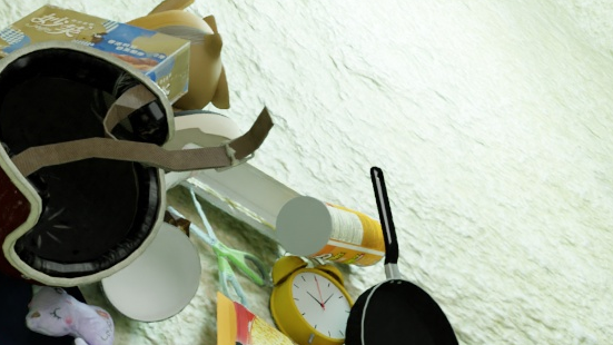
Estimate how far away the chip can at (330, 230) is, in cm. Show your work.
Edges: (276, 221), (384, 243)
Physical span parallel to the image plane ≈ 14.6 cm
Span in the image = √((384 - 276)² + (243 - 221)²) = 110 px
Focal length ≈ 1020 px
Depth = focal length × physical span / span in the image = 1020 × 14.6 / 110 = 135.4 cm
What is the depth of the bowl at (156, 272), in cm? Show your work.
Edges: (120, 313), (193, 243)
Physical span parallel to the image plane ≈ 11.3 cm
Span in the image = √((193 - 120)² + (313 - 243)²) = 101 px
Depth = focal length × physical span / span in the image = 1020 × 11.3 / 101 = 114.1 cm
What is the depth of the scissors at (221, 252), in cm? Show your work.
Edges: (192, 203), (270, 283)
Physical span parallel to the image plane ≈ 14.0 cm
Span in the image = √((270 - 192)² + (283 - 203)²) = 112 px
Depth = focal length × physical span / span in the image = 1020 × 14.0 / 112 = 127.5 cm
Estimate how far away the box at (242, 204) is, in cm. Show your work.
Edges: (182, 183), (277, 236)
Physical span parallel to the image plane ≈ 14.3 cm
Span in the image = √((277 - 182)² + (236 - 183)²) = 109 px
Depth = focal length × physical span / span in the image = 1020 × 14.3 / 109 = 133.8 cm
